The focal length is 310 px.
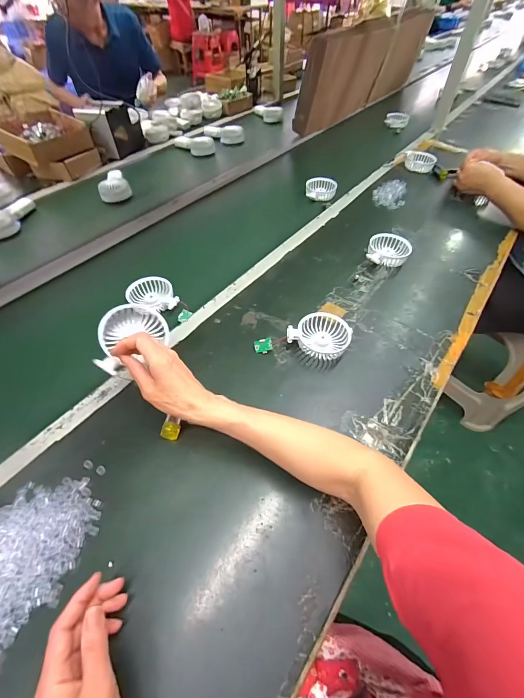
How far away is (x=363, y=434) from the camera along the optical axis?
0.46 m

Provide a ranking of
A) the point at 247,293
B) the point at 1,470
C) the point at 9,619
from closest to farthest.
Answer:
the point at 9,619
the point at 1,470
the point at 247,293

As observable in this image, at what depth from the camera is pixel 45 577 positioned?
1.100ft

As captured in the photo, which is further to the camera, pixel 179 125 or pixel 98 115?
pixel 179 125

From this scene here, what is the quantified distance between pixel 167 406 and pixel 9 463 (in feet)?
0.81

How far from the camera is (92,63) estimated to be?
1.28m

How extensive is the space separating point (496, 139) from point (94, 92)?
6.015 feet

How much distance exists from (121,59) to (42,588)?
1.87m

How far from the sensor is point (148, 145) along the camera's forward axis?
1196 millimetres

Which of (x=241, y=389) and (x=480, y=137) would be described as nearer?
(x=241, y=389)

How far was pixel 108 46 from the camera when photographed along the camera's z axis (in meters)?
1.31

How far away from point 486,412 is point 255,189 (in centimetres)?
112.5

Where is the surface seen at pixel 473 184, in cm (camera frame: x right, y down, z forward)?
(57.6, -44.6, 85.1)

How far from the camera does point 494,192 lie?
82.1 cm

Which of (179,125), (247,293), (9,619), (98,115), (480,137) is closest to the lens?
(9,619)

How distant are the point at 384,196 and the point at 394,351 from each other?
21.42 inches

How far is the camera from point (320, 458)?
34.6cm

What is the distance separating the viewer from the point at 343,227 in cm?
79.0

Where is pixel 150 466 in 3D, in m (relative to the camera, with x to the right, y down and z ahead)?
(-0.150, 0.158, 0.421)

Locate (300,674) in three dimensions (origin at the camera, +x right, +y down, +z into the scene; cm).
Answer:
(3.7, 31.7, 30.5)

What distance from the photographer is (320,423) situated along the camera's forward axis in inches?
18.48

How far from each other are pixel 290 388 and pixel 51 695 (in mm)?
389

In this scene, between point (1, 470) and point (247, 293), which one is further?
point (247, 293)
